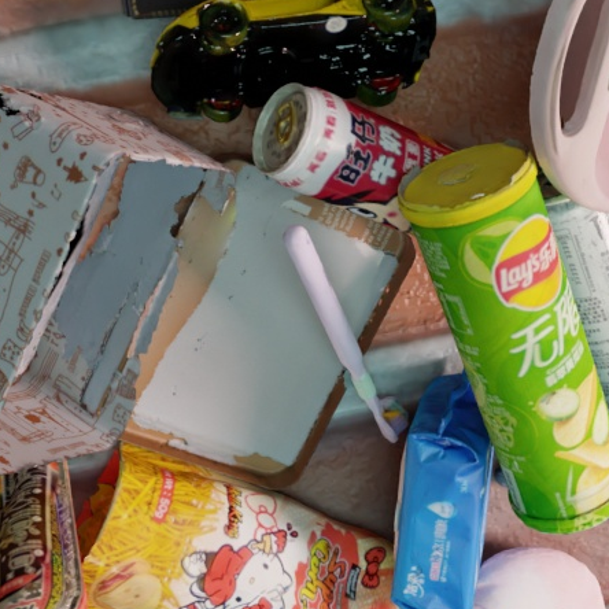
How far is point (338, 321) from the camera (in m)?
0.689
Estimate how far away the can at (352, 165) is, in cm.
67.4
